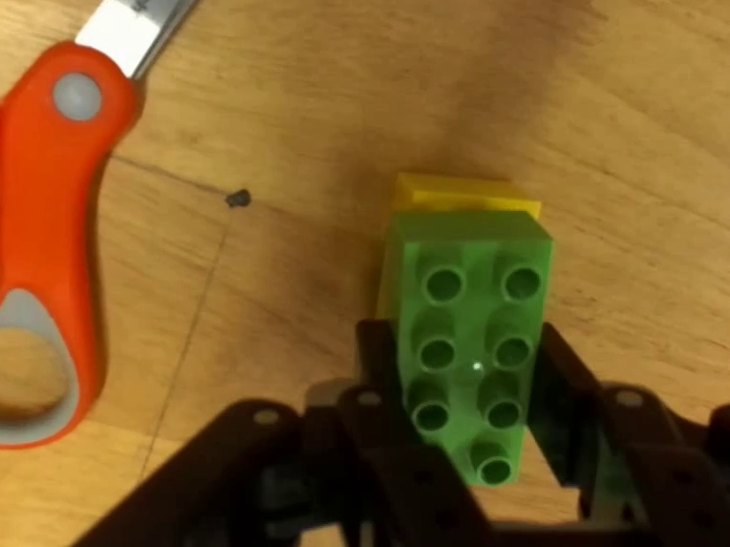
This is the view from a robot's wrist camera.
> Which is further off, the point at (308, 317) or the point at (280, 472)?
That would be the point at (308, 317).
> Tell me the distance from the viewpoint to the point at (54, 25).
Maybe 15.7 centimetres.
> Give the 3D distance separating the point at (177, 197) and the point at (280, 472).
~8.9 centimetres
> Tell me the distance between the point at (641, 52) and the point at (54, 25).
They're about 14.2 centimetres apart.
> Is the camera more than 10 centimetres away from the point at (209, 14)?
Yes.
